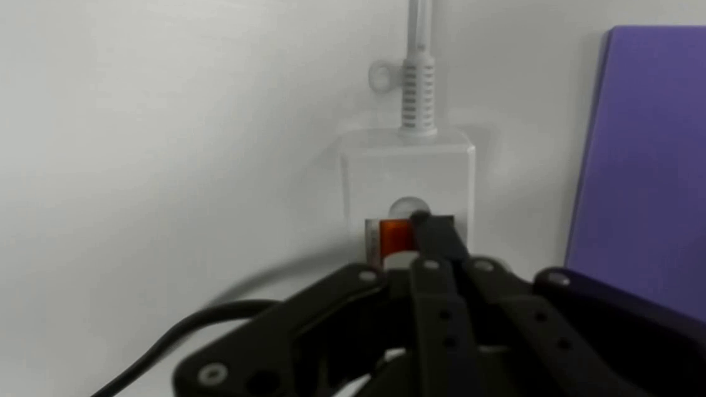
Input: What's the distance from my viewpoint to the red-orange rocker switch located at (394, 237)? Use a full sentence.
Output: The camera is separated from the red-orange rocker switch located at (394, 237) by 6.5 in.
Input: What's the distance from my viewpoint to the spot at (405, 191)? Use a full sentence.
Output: The camera is separated from the spot at (405, 191) by 6.4 in.
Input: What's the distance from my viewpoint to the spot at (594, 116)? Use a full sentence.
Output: The camera is separated from the spot at (594, 116) by 7.7 in.
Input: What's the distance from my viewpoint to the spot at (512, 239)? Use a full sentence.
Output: The camera is separated from the spot at (512, 239) by 8.5 in.
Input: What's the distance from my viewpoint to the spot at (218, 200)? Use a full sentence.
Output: The camera is separated from the spot at (218, 200) by 8.2 in.
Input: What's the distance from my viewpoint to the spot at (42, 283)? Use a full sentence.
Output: The camera is separated from the spot at (42, 283) by 8.8 in.
